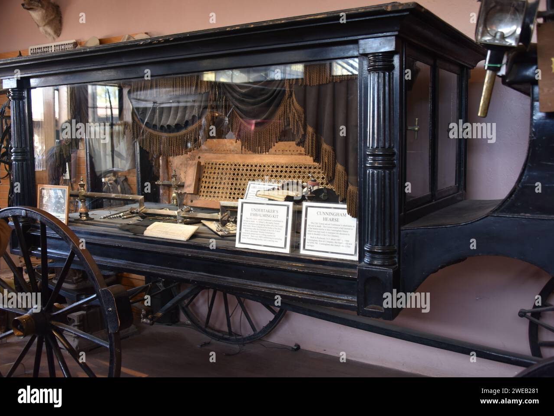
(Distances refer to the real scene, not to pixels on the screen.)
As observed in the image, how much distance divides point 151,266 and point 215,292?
4.69 feet

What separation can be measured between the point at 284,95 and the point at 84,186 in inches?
59.2

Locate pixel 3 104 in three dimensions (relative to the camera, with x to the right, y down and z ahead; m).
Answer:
(-2.39, -0.90, 4.56)

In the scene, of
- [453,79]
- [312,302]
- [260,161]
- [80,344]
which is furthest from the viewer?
[80,344]

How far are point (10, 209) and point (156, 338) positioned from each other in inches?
69.8

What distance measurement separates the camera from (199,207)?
3025 mm

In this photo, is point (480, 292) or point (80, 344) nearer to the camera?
point (480, 292)

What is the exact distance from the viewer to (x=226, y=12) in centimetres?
357

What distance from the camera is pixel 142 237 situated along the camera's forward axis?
2527 millimetres

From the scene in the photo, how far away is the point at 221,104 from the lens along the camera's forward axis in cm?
252

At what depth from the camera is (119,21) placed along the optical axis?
4195 millimetres

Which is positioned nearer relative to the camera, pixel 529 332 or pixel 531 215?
pixel 531 215

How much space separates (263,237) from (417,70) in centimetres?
91

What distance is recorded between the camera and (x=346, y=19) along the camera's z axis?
5.81ft

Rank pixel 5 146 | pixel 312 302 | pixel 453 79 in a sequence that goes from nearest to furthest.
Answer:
pixel 312 302 < pixel 453 79 < pixel 5 146

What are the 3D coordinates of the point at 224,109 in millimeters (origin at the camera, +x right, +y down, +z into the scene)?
(-255, -481, 2544)

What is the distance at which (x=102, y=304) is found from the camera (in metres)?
2.03

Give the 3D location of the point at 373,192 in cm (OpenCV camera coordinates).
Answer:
(34, -5, 182)

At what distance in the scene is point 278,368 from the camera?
332 centimetres

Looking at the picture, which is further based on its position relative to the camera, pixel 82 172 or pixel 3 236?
pixel 82 172

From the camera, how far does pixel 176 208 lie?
117 inches

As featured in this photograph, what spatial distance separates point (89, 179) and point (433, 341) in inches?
85.5

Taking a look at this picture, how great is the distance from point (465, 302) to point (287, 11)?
206 cm
